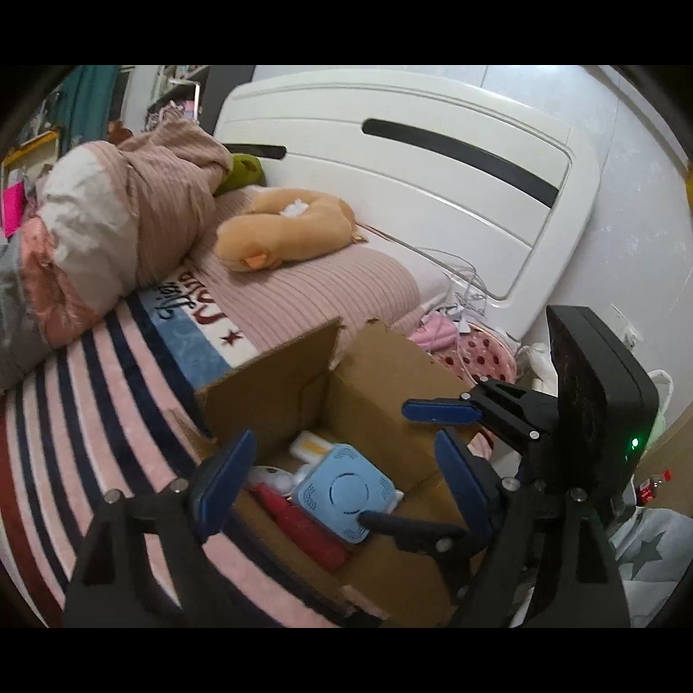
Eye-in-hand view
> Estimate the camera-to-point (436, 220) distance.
54.7 cm
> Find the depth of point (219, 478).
8.0 cm
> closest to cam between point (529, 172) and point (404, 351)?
Point (404, 351)
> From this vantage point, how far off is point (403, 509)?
22.5 cm
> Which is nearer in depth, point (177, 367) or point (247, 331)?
Point (177, 367)
